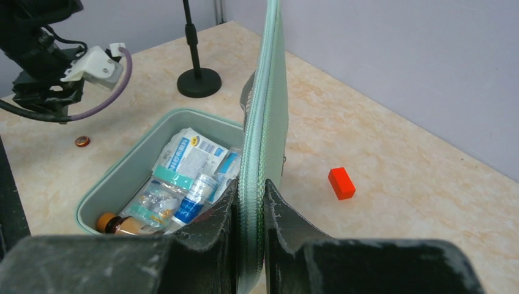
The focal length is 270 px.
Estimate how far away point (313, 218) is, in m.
0.432
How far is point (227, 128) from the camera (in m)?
0.462
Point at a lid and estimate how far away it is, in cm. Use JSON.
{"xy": [109, 215], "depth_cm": 38.0}
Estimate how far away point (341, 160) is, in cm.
51.4
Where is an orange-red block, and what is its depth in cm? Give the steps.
Location: (341, 183)
Edges: (334, 168), (349, 198)
Apparent size = sqrt((349 - 334)^2 + (198 - 168)^2) = 34 px
Actual size: about 5.6 cm
Distance from the camera = focal length * actual size / apparent size = 270 * 5.6 / 34 = 44.5 cm
